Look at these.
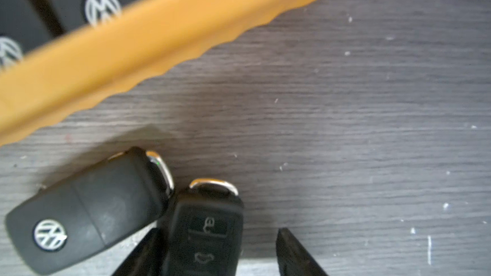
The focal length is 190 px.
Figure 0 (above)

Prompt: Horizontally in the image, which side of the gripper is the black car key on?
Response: left

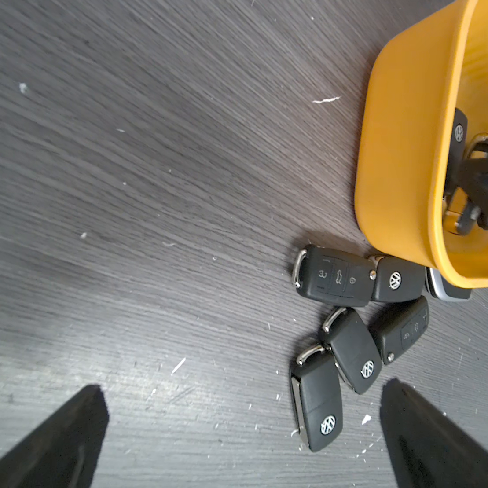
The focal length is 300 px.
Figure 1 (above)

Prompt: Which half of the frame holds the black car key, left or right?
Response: right

